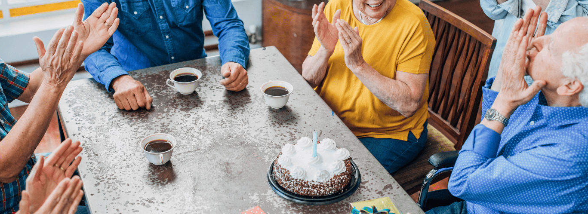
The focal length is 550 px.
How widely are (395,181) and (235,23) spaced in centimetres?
109

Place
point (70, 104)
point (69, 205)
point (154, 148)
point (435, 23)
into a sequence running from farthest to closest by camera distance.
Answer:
point (435, 23) → point (70, 104) → point (154, 148) → point (69, 205)

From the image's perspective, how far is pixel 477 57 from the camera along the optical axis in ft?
6.63

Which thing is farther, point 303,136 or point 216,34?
point 216,34

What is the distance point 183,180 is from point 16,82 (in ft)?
2.60

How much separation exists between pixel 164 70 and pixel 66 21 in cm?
179

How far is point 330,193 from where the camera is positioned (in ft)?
4.53

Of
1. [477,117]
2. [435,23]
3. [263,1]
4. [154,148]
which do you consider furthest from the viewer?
[263,1]

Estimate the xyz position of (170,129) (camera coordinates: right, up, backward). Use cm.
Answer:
(-38, -7, -169)

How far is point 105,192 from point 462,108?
1.36 meters

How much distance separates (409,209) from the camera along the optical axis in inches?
54.3

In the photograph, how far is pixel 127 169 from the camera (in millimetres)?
1493

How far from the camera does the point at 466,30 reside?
2.05m

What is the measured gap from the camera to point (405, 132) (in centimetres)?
201

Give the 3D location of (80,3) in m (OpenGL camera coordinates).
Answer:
(-0.69, 0.34, -1.75)

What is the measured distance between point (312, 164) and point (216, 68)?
84 centimetres

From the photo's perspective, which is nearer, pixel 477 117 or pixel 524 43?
pixel 524 43

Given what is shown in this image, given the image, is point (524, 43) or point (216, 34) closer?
point (524, 43)

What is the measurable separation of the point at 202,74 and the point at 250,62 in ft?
0.67

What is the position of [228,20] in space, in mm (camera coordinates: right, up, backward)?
(-275, 363, -2283)

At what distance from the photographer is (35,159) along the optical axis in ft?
5.70

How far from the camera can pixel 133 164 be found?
1.52 metres

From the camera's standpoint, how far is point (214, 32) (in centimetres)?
231
